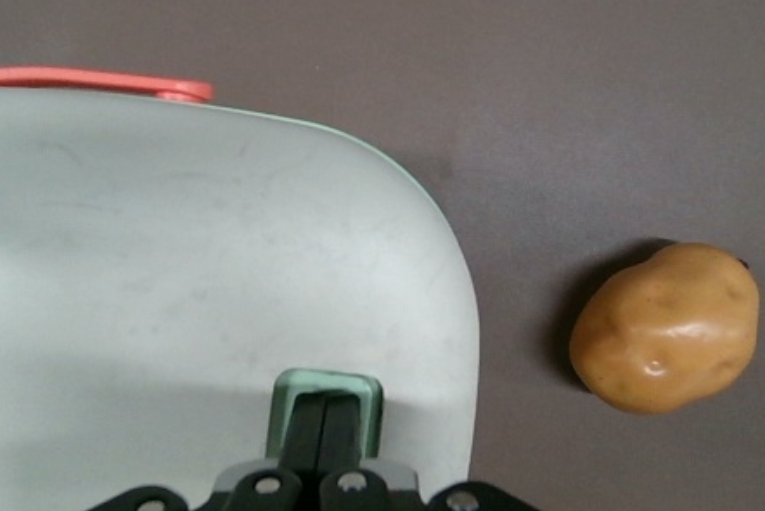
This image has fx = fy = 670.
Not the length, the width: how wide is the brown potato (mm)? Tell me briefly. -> Best guess: 89 mm.
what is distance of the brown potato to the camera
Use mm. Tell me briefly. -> About 290 mm from the camera.
